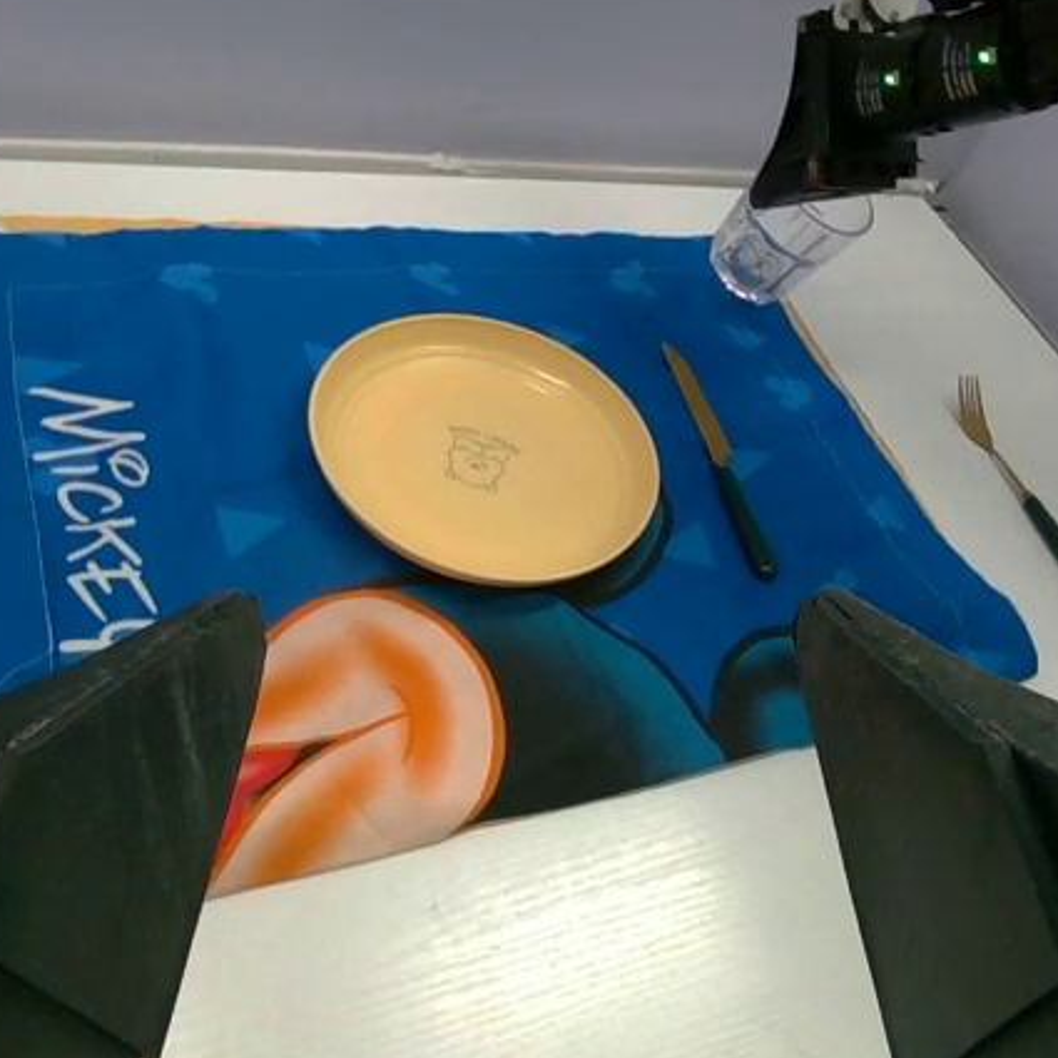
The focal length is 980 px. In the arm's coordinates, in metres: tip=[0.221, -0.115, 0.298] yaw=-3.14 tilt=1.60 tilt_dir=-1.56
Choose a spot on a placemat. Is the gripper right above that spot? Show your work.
Placemat: at (120, 469)
Spot straight below the gripper: (327, 1034)
Error right in the picture ≈ -0.141 m
Error up in the picture ≈ 0.240 m
Picture right, in the arm's axes = (cos(yaw), sin(yaw)) = (cos(-3.14), sin(-3.14)) = (-1.000, -0.002)
Picture up, in the arm's axes = (-sin(yaw), cos(yaw)) = (0.002, -1.000)
Move = error right * picture right + error up * picture up = -0.141 * (-1.000, -0.002) + 0.240 * (0.002, -1.000) = (0.141, -0.240) m
Goal = tip + move = (0.221, -0.115) + (0.141, -0.240) = (0.362, -0.355) m
Distance to move = sqrt(0.141^2 + (-0.240)^2) = 0.278 m
Lined up (within 0.02 m)? 0.278 >= 0.02, so no
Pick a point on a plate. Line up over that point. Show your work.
Plate: at (469, 436)
Spot straight below the gripper: (327, 1034)
Error right in the picture ≈ 0.031 m
Error up in the picture ≈ 0.311 m
Picture right, in the arm's axes = (cos(yaw), sin(yaw)) = (cos(-3.14), sin(-3.14)) = (-1.000, -0.002)
Picture up, in the arm's axes = (-sin(yaw), cos(yaw)) = (0.002, -1.000)
Move = error right * picture right + error up * picture up = 0.031 * (-1.000, -0.002) + 0.311 * (0.002, -1.000) = (-0.030, -0.311) m
Goal = tip + move = (0.221, -0.115) + (-0.030, -0.311) = (0.191, -0.426) m
Distance to move = sqrt((-0.030)^2 + (-0.311)^2) = 0.312 m
Lined up before the move (within 0.02 m)? 0.312 >= 0.02, so no
